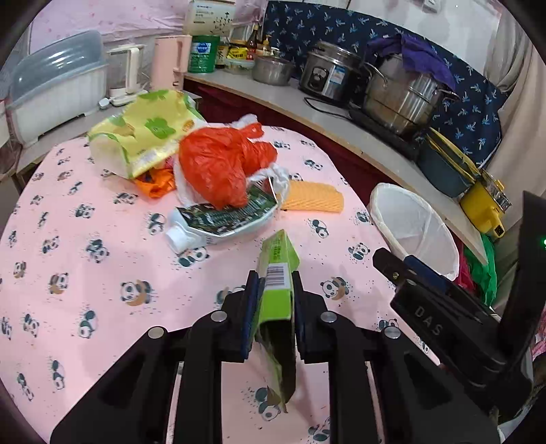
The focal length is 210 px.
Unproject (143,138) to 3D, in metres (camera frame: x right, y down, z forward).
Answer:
(-0.163, -0.103, 0.210)

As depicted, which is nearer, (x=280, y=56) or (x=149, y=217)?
(x=149, y=217)

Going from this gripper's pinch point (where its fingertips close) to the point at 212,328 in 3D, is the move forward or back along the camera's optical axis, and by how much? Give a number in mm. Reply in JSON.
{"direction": "back", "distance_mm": 63}

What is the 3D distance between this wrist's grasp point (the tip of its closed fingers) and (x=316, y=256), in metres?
0.139

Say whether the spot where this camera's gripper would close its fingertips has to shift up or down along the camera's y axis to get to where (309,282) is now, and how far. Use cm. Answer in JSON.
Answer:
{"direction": "down", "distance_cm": 3.5}

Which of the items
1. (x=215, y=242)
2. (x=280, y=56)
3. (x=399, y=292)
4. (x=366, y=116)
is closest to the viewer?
(x=399, y=292)

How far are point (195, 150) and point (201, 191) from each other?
1.85 inches

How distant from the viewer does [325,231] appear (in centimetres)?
29.3

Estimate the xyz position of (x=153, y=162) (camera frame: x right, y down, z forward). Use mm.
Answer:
(-156, -77, 232)

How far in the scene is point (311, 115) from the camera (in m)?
0.557

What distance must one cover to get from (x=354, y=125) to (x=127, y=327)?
0.762m

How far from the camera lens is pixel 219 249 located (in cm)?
23.3

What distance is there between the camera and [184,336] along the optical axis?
69 mm

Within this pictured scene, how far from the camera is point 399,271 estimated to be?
13.3 cm

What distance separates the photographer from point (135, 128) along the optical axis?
196 mm

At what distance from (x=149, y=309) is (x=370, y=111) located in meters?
0.792

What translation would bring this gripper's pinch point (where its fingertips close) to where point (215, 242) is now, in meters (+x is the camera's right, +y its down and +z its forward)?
(-0.064, -0.012, 0.095)

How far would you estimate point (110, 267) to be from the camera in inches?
6.93

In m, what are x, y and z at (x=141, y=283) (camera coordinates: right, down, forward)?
(-0.135, 0.064, 0.178)

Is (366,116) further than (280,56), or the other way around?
(280,56)

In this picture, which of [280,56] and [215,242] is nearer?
[215,242]

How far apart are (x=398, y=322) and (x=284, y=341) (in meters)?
0.222

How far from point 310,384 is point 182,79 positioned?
0.975 metres

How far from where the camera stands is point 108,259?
18.1cm

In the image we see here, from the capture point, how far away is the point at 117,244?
0.643 ft

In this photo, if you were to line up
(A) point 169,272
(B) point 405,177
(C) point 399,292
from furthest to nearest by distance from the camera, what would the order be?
(B) point 405,177 → (A) point 169,272 → (C) point 399,292

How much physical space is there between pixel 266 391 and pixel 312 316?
130mm
